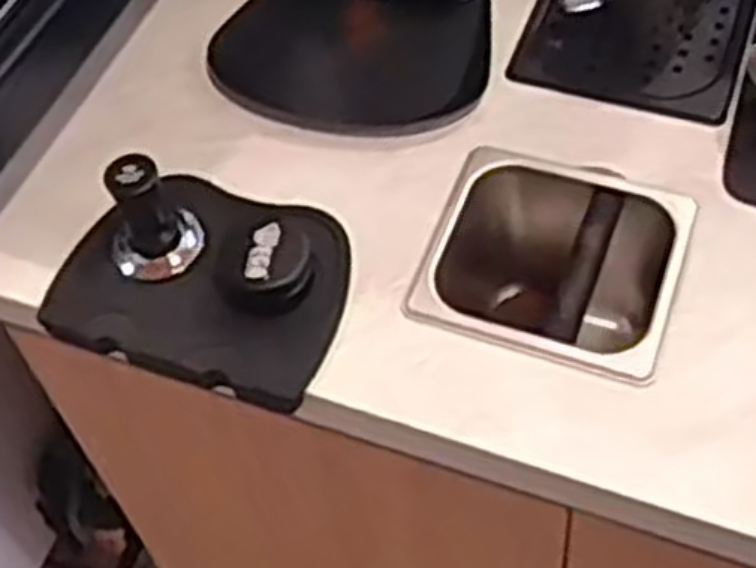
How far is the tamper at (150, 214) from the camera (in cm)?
78.5
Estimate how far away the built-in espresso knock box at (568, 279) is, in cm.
84.3
